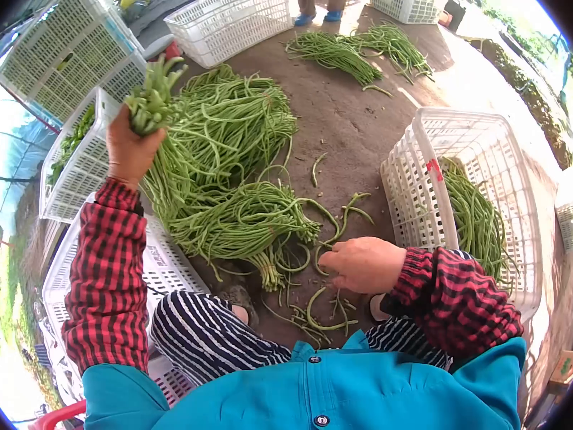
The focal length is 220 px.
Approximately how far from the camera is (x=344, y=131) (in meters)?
0.747

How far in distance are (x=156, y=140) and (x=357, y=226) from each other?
1.984 feet

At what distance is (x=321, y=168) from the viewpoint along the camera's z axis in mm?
735

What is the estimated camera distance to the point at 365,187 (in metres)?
0.706

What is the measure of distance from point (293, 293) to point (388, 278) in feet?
1.556

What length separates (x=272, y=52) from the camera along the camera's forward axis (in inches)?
34.33

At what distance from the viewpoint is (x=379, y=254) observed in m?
0.246

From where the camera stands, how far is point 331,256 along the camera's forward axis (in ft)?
0.938

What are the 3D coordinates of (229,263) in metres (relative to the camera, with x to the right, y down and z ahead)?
(-0.180, 0.155, 0.675)

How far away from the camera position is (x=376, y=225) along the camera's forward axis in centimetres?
66.8

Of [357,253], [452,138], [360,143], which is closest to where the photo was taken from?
[357,253]

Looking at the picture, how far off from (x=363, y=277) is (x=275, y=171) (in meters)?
0.549

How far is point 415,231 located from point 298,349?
415mm

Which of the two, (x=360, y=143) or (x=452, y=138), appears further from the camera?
(x=360, y=143)

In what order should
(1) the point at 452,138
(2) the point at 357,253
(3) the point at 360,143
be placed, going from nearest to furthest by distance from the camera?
1. (2) the point at 357,253
2. (1) the point at 452,138
3. (3) the point at 360,143

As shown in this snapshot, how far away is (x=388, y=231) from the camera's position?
25.98 inches

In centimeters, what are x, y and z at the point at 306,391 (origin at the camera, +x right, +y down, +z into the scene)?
(2.3, 18.3, 17.5)

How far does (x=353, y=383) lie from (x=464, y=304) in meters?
0.152

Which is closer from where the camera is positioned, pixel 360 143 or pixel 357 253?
pixel 357 253

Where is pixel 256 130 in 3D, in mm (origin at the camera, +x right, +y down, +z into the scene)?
(-87, -253, 619)

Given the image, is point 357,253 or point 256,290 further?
point 256,290

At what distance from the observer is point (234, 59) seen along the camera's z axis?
88.6 centimetres

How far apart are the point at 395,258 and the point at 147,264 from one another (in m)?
0.556
